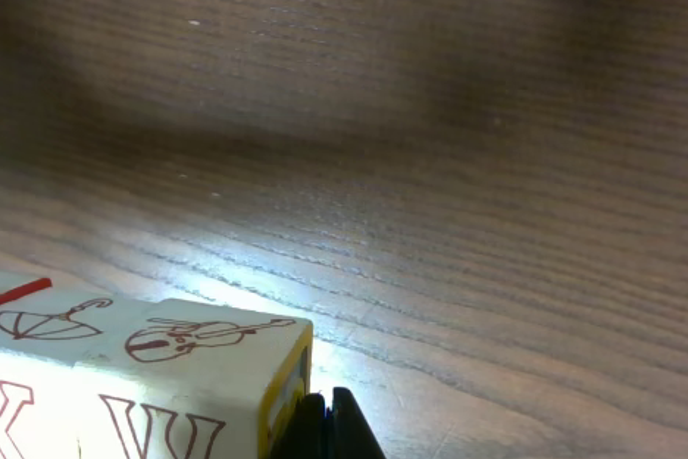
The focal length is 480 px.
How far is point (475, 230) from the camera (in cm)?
16.4
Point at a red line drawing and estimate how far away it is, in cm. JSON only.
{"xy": [149, 347], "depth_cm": 8.8}
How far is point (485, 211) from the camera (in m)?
0.162
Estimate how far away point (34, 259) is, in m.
0.184
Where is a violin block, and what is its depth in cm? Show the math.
Pixel: (191, 390)
Edges: (79, 407), (287, 419)
Span in the image = sqrt((287 - 79)^2 + (419 - 407)^2) = 208 px
Real span ≈ 3.6 cm
Depth = focal length * real span / span in the image = 480 * 3.6 / 208 = 8.3 cm
